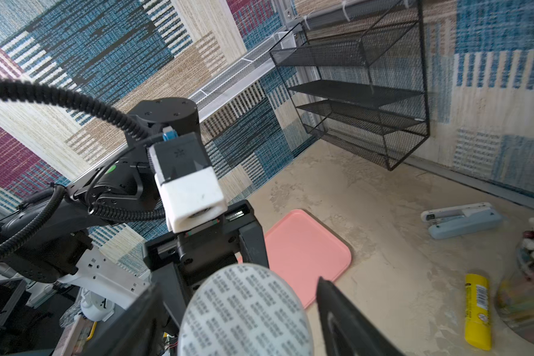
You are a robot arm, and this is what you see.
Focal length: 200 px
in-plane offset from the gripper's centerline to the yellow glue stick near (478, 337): right 13.5 inches and down 9.3 inches
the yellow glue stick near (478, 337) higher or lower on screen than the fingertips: lower
